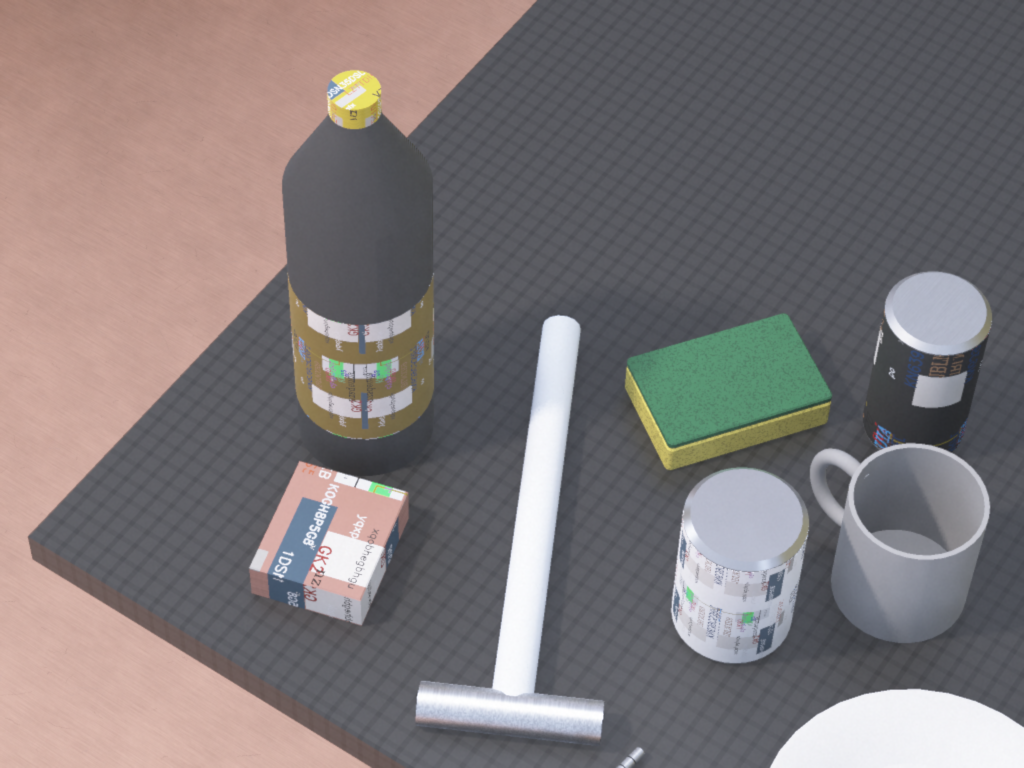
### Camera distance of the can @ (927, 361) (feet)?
~5.6 feet

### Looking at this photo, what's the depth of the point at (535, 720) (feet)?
~5.4 feet

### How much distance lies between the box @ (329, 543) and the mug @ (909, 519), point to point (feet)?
~1.2 feet

